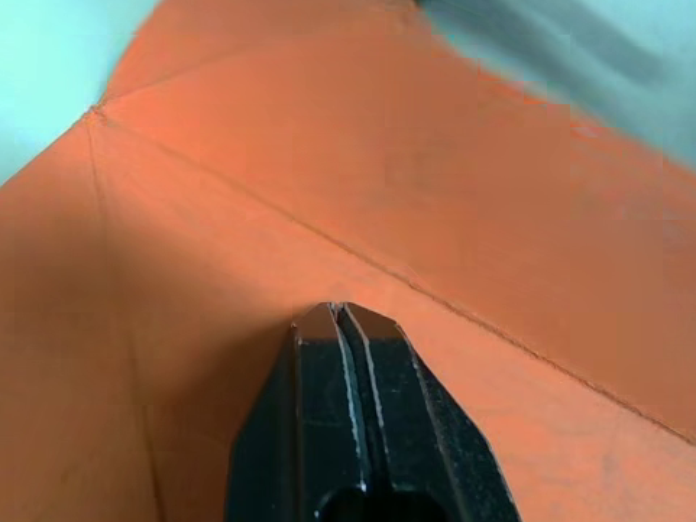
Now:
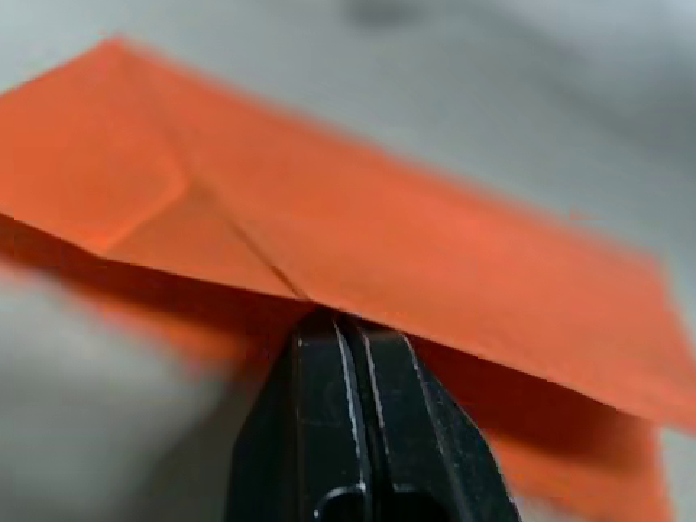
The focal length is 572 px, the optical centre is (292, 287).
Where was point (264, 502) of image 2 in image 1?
on the gripper
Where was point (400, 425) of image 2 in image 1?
on the gripper
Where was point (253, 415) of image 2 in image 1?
on the gripper
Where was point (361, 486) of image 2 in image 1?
on the gripper
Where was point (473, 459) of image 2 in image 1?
on the gripper
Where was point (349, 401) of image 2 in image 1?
on the gripper
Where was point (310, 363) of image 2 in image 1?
on the gripper
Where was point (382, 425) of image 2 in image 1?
on the gripper
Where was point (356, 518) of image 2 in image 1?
on the gripper
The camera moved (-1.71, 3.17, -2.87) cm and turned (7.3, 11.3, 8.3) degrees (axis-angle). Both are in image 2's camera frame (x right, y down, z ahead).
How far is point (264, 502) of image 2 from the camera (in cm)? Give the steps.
Match in image 1: it moves with the camera, so can't triangulate
Estimated depth: about 5.9 cm
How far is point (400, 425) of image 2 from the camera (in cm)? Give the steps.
Match in image 1: it moves with the camera, so can't triangulate
Estimated depth: about 6.5 cm
